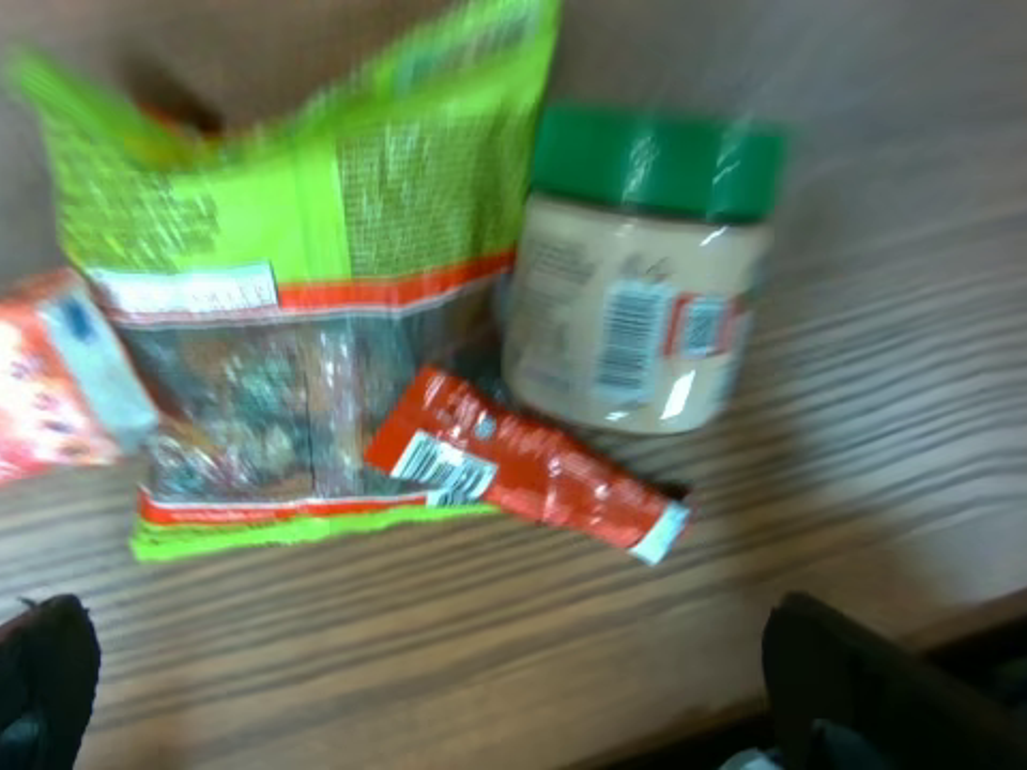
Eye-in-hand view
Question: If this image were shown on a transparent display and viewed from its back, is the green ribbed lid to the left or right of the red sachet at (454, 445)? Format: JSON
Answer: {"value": "left"}

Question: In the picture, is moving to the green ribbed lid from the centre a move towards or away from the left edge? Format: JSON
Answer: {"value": "away from"}

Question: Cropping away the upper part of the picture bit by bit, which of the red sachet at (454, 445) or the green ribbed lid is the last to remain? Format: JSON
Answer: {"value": "the red sachet"}

